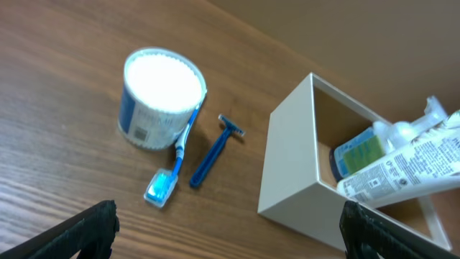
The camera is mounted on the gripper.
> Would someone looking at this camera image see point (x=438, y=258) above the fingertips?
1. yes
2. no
2
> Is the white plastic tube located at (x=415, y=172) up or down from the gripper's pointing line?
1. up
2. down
2
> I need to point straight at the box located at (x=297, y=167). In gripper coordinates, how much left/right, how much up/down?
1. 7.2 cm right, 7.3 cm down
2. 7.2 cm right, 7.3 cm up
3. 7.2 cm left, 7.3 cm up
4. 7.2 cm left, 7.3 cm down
1
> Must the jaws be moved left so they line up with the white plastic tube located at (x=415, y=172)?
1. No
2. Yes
1
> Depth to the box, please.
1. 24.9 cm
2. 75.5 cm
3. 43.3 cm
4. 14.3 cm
1
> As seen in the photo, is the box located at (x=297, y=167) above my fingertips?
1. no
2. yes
2
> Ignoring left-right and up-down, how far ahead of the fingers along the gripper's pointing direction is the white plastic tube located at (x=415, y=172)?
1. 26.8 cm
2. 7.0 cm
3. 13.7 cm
3
